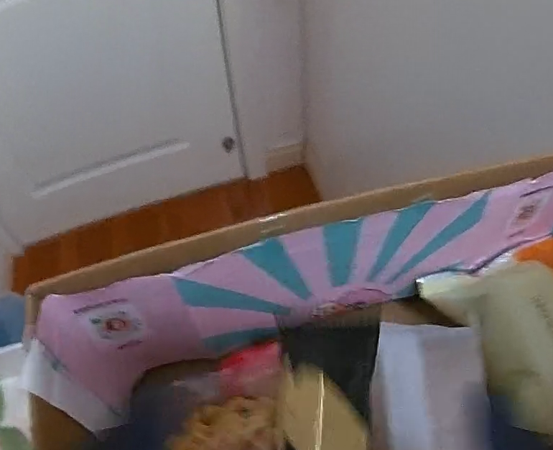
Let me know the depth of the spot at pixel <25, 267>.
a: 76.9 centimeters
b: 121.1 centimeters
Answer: b
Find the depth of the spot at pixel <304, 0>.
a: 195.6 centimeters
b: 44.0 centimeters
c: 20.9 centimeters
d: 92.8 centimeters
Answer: d
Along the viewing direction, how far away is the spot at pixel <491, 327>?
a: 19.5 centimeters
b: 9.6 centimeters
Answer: a
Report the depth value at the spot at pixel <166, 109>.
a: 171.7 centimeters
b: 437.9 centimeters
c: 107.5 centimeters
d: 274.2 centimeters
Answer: c
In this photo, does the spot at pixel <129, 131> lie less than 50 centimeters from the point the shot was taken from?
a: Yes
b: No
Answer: b
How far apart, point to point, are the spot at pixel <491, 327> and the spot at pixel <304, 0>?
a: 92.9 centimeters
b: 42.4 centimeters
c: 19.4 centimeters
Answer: a
